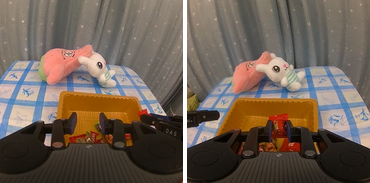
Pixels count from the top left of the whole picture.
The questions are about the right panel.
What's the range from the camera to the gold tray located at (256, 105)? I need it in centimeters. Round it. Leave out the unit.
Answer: 33
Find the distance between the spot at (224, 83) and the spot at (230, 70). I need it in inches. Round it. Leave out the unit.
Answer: 5
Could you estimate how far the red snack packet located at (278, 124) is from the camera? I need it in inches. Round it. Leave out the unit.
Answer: 5
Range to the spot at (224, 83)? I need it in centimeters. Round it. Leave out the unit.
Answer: 64
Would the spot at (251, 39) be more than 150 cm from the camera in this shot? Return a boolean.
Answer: False
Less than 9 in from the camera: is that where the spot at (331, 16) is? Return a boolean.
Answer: False
